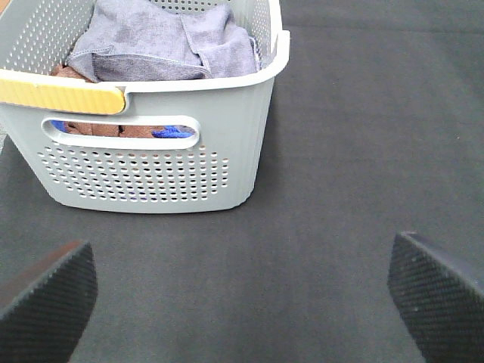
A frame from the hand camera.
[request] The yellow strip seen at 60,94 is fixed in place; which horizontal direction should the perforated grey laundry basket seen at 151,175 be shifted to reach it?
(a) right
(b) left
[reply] (b)
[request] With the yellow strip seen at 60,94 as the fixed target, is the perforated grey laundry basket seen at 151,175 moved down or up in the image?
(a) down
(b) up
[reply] (b)
